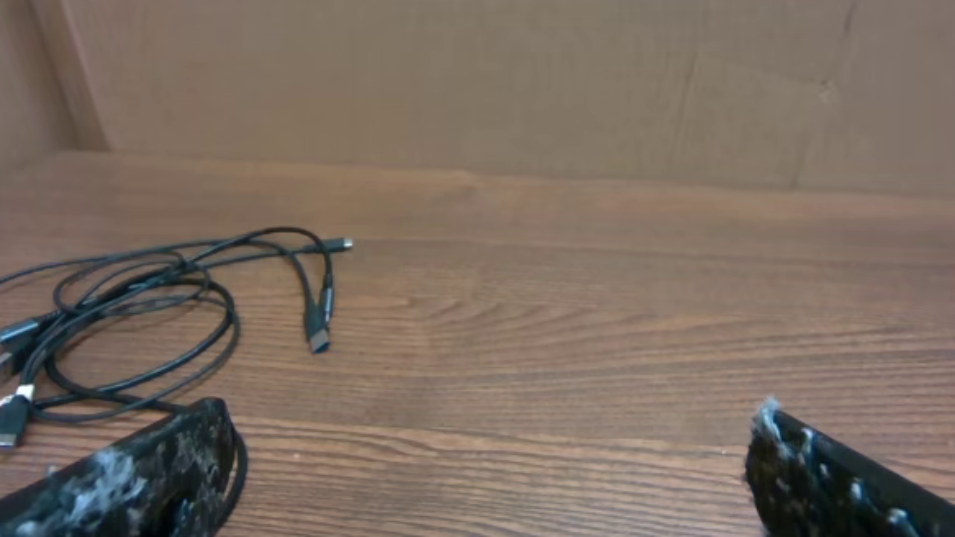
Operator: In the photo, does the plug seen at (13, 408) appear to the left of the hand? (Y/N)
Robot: Y.
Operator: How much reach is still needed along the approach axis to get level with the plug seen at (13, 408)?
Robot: Around 14.5 cm.
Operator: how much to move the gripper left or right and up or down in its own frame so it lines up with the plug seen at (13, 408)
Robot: 26.1 cm left; 13.3 cm down.
